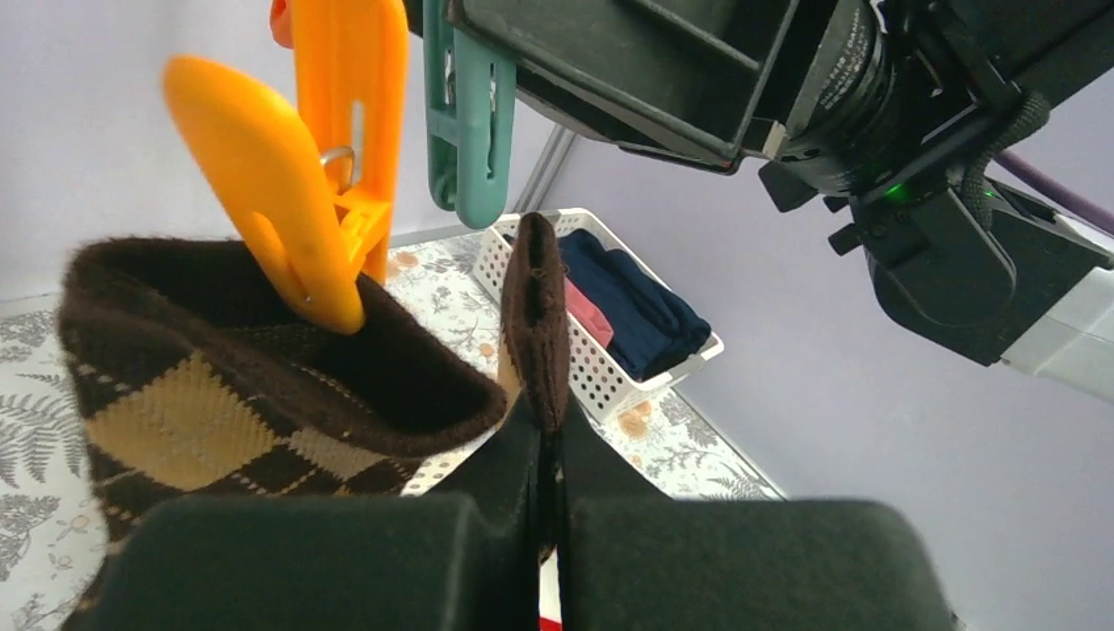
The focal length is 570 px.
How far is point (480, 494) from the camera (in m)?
0.079
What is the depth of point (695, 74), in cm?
14.5
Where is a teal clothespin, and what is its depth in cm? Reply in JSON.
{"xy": [469, 72], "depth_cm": 12.3}
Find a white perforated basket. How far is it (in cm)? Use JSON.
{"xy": [604, 388], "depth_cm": 63.9}
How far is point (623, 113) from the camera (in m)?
0.139
